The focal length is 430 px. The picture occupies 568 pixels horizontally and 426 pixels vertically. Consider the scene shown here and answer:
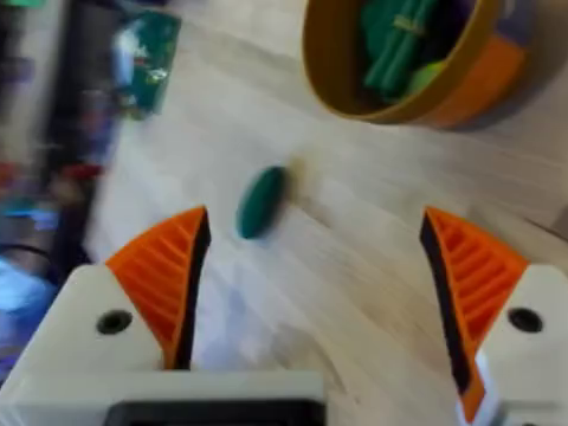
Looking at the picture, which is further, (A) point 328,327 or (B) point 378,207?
(A) point 328,327

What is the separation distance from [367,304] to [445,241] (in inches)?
9.99

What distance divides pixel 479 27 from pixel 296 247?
0.30 meters

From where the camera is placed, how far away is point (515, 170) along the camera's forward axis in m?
0.30

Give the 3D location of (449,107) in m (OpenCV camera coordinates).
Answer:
(0.105, -0.068, 0.269)

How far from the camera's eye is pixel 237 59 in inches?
22.98

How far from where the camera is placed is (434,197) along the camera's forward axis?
1.133 feet

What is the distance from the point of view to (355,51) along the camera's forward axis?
33.0cm

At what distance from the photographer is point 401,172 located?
0.37 meters

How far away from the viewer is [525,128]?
29.2 cm

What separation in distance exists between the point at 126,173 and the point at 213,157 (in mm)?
324

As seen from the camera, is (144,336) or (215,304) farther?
(215,304)

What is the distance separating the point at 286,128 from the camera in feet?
1.63

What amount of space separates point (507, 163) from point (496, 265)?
0.20m

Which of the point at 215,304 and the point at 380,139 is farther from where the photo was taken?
the point at 215,304

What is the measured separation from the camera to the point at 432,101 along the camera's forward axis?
252 millimetres

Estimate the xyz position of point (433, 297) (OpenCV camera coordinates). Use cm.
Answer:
(12.0, 6.8, 34.2)

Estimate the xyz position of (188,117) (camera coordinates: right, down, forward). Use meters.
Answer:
(-0.147, -0.148, 0.678)

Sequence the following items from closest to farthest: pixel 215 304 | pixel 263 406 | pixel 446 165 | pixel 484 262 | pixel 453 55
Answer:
pixel 263 406, pixel 484 262, pixel 453 55, pixel 446 165, pixel 215 304

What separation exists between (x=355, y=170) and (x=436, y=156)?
86mm

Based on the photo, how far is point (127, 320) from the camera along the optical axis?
0.391ft

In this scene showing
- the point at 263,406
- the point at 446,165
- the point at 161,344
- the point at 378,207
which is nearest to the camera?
the point at 263,406

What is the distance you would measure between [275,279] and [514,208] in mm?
272
